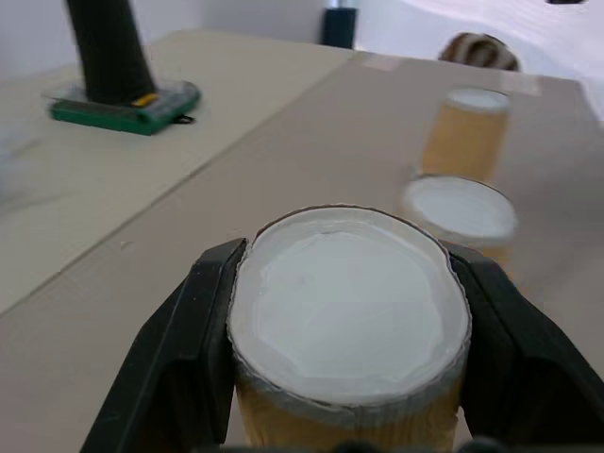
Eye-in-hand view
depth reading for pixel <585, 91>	0.605 m.
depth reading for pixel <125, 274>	0.238 m.
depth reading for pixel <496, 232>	0.156 m.
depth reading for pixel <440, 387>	0.061 m.
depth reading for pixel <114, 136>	0.398 m.
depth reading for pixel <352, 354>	0.063 m.
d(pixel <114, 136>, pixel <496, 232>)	0.385 m.
